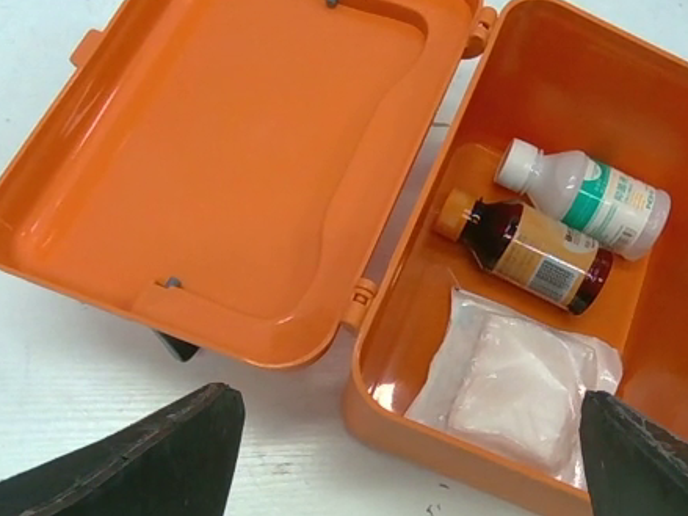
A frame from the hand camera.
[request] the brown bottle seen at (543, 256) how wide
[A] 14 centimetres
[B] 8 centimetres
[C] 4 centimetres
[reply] [C] 4 centimetres
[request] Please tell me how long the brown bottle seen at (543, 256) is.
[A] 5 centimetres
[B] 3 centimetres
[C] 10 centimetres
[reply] [C] 10 centimetres
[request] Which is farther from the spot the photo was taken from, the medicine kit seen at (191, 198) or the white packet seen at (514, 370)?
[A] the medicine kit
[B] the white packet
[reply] [B] the white packet
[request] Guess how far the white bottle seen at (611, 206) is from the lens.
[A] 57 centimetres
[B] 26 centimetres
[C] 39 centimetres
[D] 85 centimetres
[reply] [C] 39 centimetres
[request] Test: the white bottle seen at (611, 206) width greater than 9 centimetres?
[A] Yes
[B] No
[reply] [B] No
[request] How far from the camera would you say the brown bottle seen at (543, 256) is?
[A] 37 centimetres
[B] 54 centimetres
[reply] [A] 37 centimetres
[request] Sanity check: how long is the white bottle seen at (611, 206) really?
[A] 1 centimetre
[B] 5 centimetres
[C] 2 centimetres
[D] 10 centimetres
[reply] [D] 10 centimetres
